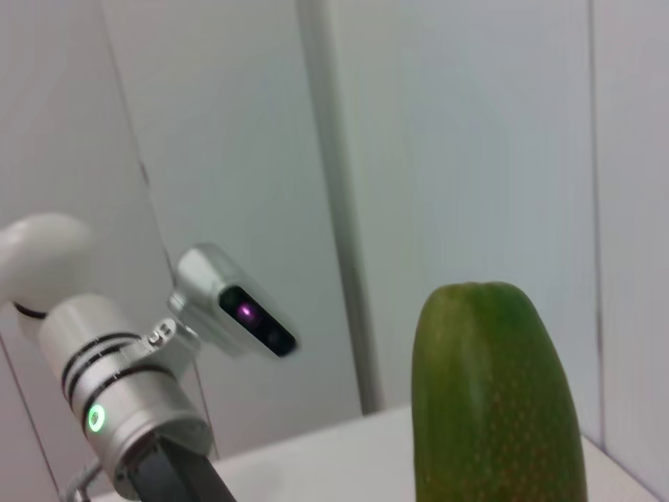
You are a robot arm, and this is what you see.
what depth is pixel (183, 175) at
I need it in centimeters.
130.5 cm

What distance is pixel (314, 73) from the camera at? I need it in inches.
50.6 in

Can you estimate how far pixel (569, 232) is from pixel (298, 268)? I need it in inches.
34.0 in

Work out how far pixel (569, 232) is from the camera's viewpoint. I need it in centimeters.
60.9 cm

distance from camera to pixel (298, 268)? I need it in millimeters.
1413 mm

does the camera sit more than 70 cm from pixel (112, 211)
yes

